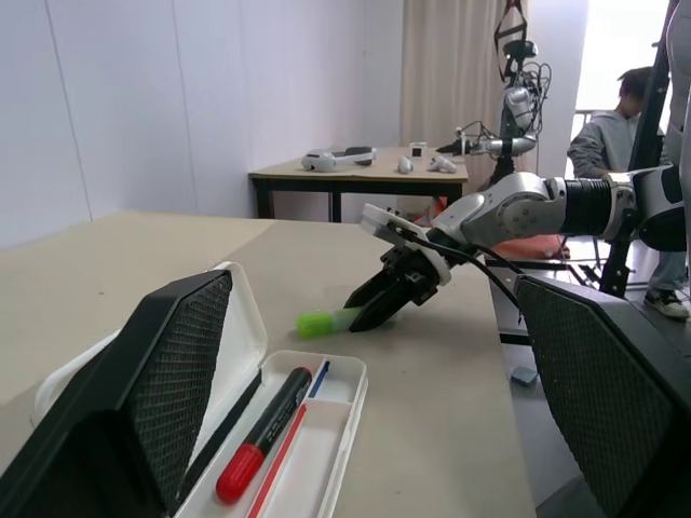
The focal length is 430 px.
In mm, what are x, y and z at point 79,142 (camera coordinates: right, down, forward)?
(-529, -240, 843)

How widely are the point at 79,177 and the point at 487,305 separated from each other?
82.0cm

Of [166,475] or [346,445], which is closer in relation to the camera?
[166,475]

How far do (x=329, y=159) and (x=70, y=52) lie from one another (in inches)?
34.39

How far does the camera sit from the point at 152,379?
0.064 m

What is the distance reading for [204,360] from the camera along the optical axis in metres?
0.085

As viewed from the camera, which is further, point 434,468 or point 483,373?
point 483,373

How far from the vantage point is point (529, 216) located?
400 mm

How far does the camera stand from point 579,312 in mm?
76

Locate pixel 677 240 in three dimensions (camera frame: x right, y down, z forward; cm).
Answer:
(29.1, -2.0, 36.5)

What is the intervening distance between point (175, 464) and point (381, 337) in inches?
13.51

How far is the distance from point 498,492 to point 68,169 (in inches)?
35.96

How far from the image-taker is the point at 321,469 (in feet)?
0.819

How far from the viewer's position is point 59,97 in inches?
31.35

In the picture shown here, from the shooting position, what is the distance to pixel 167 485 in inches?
2.69

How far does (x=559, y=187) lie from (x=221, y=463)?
0.365 meters

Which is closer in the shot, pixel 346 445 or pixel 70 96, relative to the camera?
pixel 346 445

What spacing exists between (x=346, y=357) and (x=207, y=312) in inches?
11.03

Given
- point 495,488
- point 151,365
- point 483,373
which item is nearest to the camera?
point 151,365

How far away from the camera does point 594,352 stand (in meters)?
0.072

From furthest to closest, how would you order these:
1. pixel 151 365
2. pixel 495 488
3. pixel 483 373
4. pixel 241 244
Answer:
pixel 241 244 → pixel 483 373 → pixel 495 488 → pixel 151 365

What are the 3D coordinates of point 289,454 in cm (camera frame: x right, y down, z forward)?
(-3.3, 11.8, 26.0)

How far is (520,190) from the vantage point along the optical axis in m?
0.397
